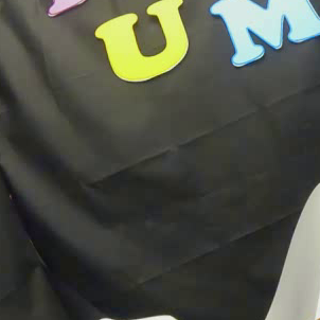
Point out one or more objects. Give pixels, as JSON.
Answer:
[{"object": "toilet lid", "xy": [308, 271]}]

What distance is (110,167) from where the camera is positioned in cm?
115.5

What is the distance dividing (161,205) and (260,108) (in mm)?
475

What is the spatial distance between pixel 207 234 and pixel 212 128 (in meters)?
0.39

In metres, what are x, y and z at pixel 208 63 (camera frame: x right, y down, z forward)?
(0.139, -0.366, 1.127)

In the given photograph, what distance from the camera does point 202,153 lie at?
1112 millimetres

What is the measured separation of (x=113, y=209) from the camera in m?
1.14

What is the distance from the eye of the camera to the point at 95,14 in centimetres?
121.9

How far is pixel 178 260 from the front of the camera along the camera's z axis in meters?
1.10

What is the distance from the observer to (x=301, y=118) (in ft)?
3.45

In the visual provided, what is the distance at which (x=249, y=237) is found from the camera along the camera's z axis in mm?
1069

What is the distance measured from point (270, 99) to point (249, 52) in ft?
0.66

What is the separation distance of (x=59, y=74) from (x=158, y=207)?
2.111 ft

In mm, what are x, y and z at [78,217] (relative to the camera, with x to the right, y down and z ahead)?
(-289, 205, 1148)

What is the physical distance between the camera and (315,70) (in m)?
1.05
